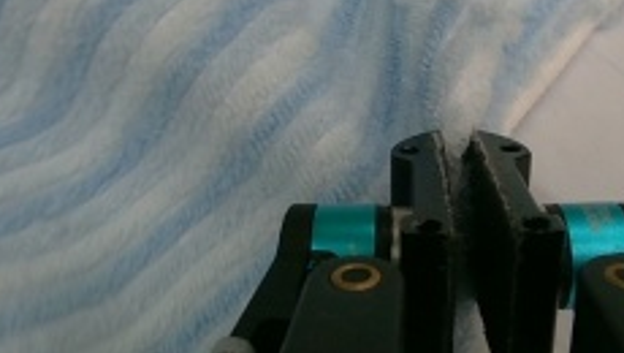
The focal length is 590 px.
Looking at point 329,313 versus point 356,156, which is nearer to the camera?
point 329,313

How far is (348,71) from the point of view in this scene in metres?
0.124

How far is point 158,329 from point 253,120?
0.139 feet

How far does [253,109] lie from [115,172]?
0.030 m

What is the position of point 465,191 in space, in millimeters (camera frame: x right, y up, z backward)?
(26, -3, -97)

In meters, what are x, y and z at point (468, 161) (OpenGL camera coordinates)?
(0.027, 0.003, -0.097)

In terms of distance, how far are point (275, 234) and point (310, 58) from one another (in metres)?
0.043

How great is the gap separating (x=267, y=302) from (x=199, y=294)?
0.108 ft

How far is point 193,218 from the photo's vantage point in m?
0.111

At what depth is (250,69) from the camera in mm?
126

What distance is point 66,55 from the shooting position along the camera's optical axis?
0.144 meters

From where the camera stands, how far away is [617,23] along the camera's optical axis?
0.129 meters

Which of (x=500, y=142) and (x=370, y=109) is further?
(x=370, y=109)

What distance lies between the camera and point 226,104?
12.2cm

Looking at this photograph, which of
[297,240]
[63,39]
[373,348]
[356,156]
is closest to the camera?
[373,348]

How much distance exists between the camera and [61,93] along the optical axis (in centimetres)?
13.9

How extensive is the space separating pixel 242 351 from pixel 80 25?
0.354 ft

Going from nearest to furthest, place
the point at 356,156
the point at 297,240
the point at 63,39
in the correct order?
the point at 297,240
the point at 356,156
the point at 63,39

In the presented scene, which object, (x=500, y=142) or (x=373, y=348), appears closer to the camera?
(x=373, y=348)

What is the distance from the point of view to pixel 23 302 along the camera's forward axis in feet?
0.356

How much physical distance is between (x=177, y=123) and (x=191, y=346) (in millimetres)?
46

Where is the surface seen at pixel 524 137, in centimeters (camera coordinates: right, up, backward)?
(4.3, 0.8, -11.4)

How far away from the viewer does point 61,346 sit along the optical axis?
104 millimetres
